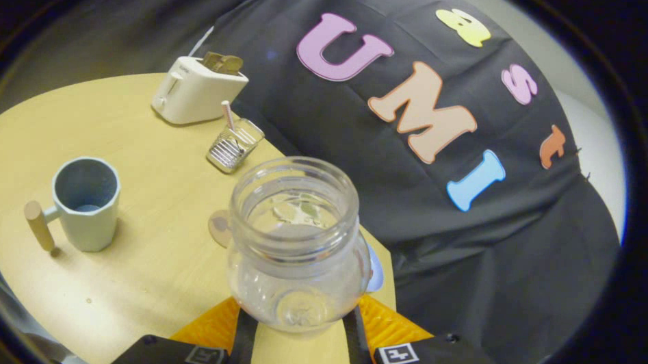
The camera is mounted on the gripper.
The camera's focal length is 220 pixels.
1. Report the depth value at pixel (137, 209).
About 9.7 inches
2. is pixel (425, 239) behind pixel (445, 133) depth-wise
Yep
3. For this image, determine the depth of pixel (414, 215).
About 34.3 inches
